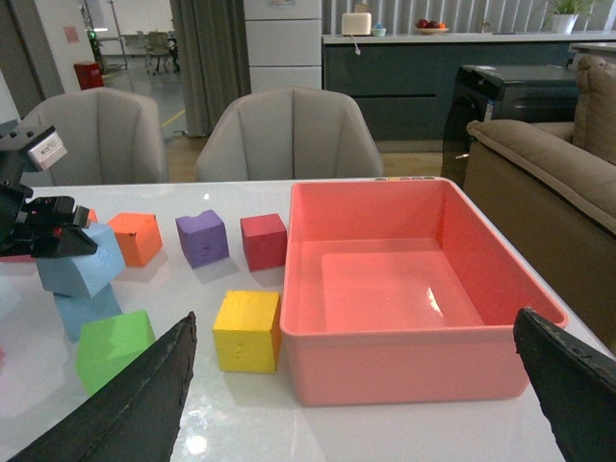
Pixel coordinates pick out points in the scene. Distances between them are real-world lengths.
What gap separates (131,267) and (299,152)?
0.610 metres

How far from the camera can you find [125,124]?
1035 millimetres

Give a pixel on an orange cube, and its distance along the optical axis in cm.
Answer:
(136, 238), 55.9 cm

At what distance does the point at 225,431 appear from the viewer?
354 mm

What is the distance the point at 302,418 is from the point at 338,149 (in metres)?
0.784

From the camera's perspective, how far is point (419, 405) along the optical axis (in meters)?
0.372

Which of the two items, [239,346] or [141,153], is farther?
[141,153]

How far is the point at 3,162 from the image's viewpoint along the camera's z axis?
1.060ft

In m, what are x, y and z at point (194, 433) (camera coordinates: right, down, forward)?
(-0.105, 0.184, 0.353)

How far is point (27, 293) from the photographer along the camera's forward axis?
53.5 centimetres

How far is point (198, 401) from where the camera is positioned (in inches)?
15.00

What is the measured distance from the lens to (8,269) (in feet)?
1.921

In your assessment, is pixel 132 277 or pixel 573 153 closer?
pixel 132 277

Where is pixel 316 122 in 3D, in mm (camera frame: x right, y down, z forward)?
(21, -307, 1041)

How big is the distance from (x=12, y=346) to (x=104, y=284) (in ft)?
0.484

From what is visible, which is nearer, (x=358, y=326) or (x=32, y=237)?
(x=32, y=237)

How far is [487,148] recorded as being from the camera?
63.32 inches

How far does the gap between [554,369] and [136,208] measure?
0.805 meters
